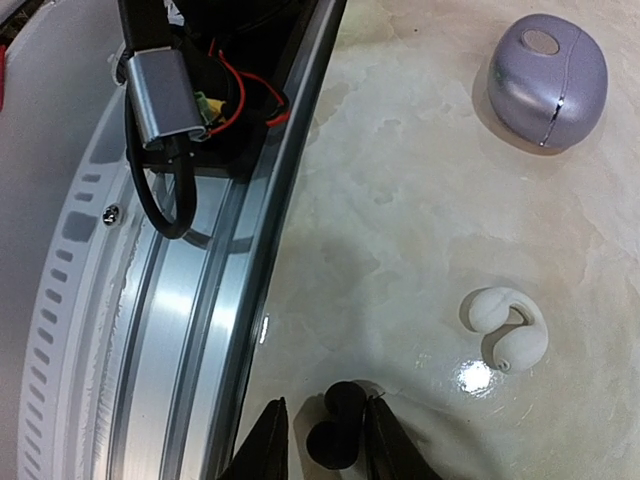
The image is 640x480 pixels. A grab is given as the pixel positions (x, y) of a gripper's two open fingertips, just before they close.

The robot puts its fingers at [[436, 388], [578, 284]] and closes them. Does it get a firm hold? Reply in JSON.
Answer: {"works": true}

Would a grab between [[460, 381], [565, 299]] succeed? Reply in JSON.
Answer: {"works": true}

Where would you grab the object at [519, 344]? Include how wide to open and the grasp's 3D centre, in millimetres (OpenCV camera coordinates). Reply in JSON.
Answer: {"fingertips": [[436, 269], [565, 381]], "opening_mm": 59, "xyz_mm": [57, 28, 93]}

